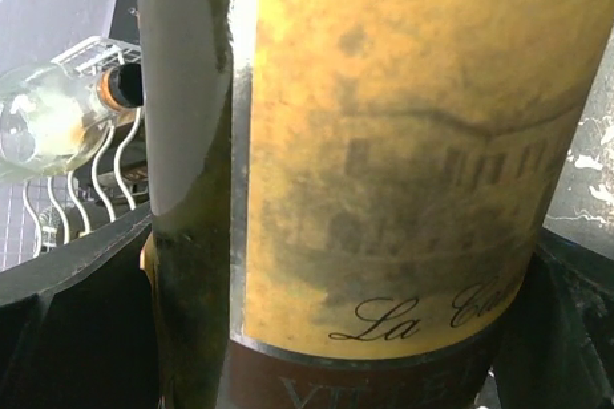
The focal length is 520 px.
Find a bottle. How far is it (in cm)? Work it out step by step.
Position in the image: (41, 120)
Endpoints: (30, 65), (48, 174)
Size in pixels = √((48 − 30)² + (174 − 65)²) = 110 px
Actual size ≈ 8.9 cm
Distance = focal length × actual size ÷ size in pixels = 520 × 8.9 ÷ 110 = 42.1 cm
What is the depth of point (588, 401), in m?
0.078
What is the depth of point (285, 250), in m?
0.067
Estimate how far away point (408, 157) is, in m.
0.059
